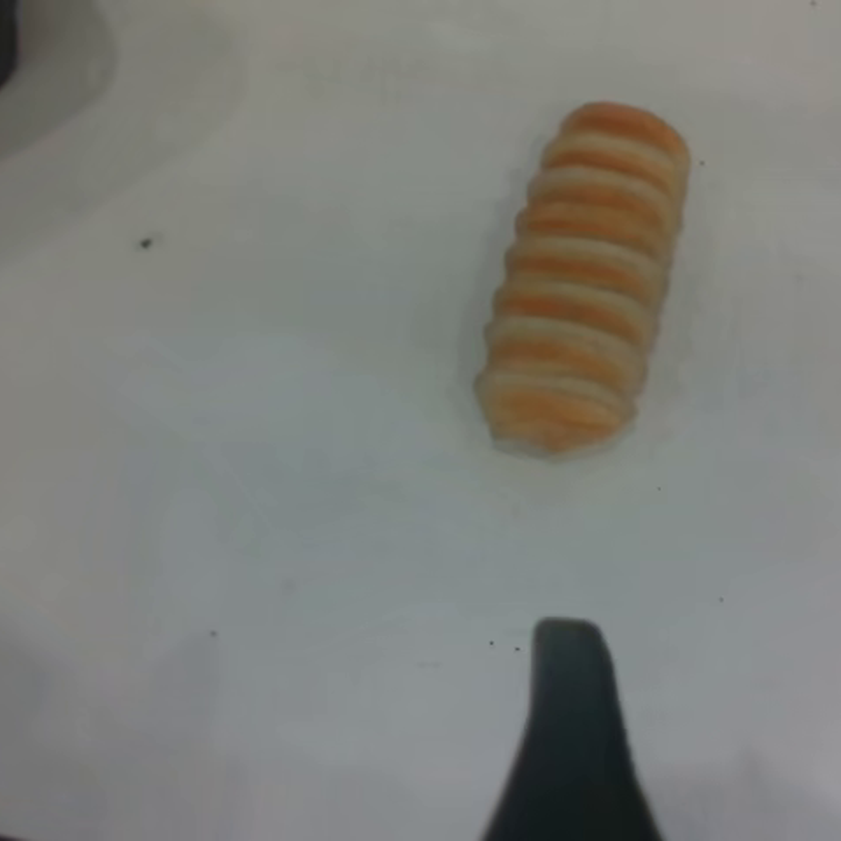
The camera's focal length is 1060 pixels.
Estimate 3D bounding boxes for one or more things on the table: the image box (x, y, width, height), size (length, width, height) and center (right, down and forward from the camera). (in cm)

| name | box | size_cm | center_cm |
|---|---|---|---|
| orange ridged bread | [477, 103, 213, 351] | [14.0, 6.0, 4.6] | [6.5, -5.4, 42.5] |

